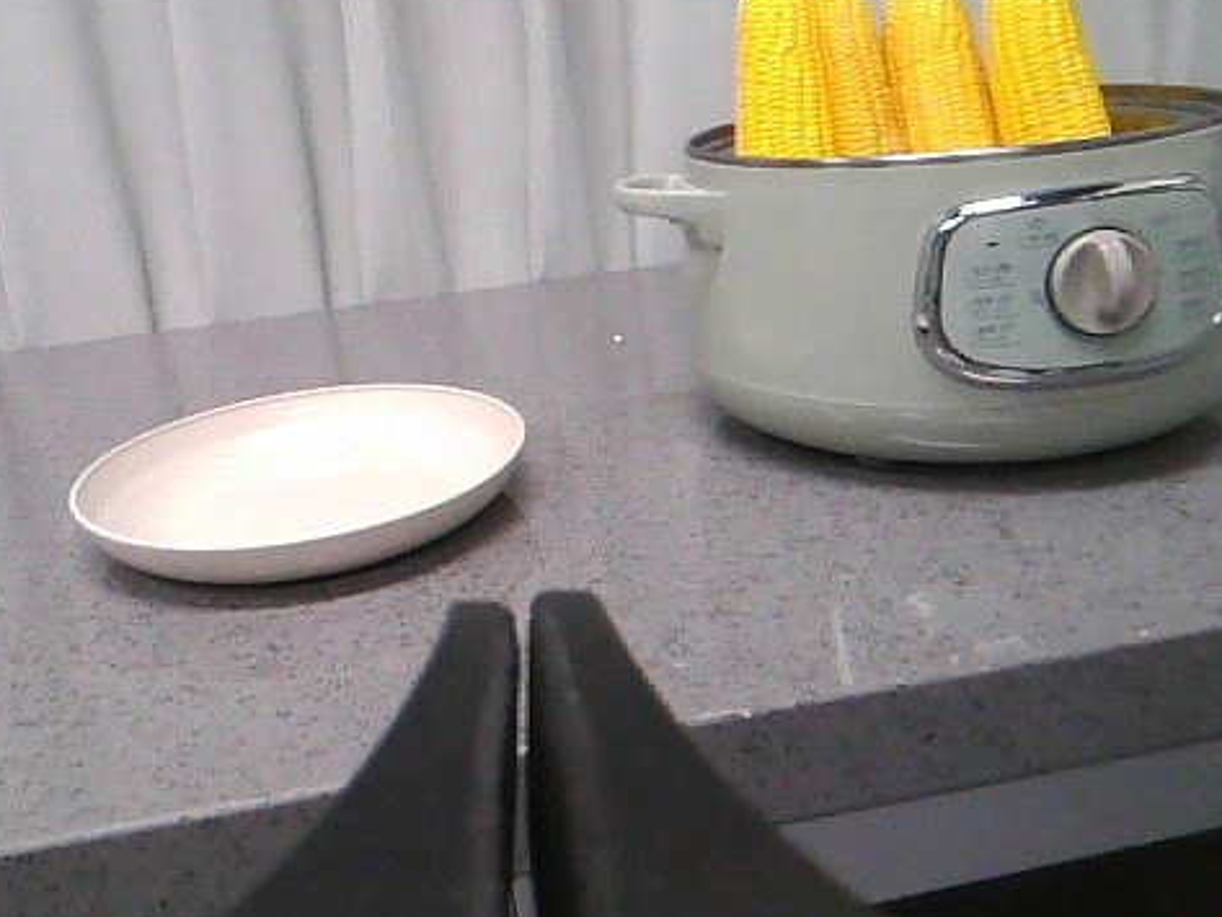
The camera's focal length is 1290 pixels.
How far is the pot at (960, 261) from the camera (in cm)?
50.3
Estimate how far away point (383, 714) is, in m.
0.401
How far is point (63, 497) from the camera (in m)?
0.628
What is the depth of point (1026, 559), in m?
0.454
